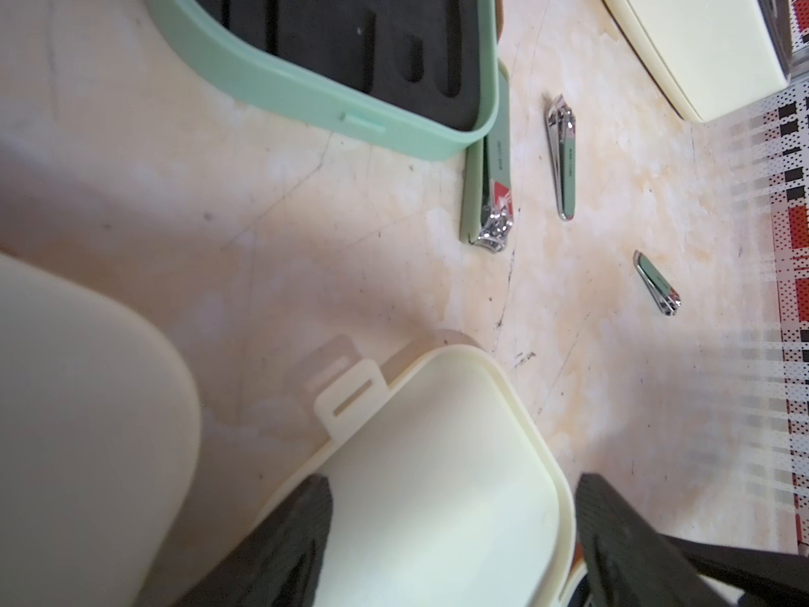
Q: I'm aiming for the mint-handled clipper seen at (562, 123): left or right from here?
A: right
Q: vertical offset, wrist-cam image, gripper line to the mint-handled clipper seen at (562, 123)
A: 85 millimeters up
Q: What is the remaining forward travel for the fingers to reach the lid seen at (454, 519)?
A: 15 millimeters
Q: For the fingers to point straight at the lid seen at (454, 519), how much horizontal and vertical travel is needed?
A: 2 millimeters right, 35 millimeters down
